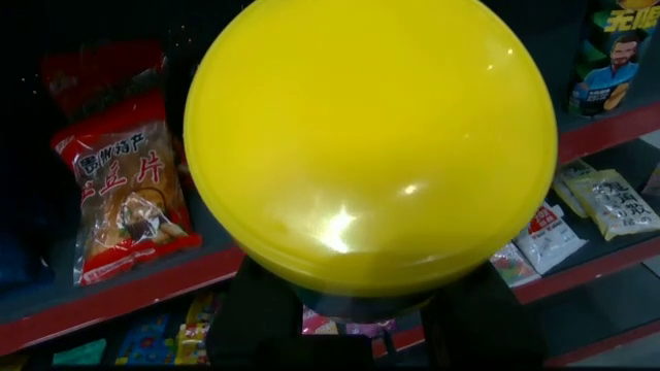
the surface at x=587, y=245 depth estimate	754 mm.
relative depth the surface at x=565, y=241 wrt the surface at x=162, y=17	221 mm.
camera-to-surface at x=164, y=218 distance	445 mm.
